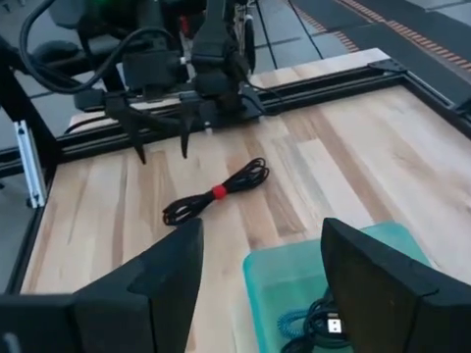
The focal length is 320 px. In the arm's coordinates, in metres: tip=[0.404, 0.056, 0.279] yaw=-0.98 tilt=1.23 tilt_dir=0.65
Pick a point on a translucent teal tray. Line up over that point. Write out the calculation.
Translucent teal tray: pixel (285, 276)
Going straight down, the gripper lands: below the image
Gap right in the image ~ 0.008 m
Gap up in the image ~ 0.144 m
Image right, in the arm's axes = (cos(yaw), sin(yaw)) = (cos(-0.98), sin(-0.98)) = (0.557, -0.830)
Image up, in the arm's axes = (-sin(yaw), cos(yaw)) = (0.830, 0.557)
Move = gap right * image right + gap up * image up = 0.008 * (0.557, -0.830) + 0.144 * (0.830, 0.557) = (0.124, 0.074) m
Target = tip + move = (0.404, 0.056) + (0.124, 0.074) = (0.528, 0.130) m
Distance to move = sqrt(0.124**2 + 0.074**2) = 0.144 m
Already lined up (within 0.02 m)? 0.144 >= 0.02, so no
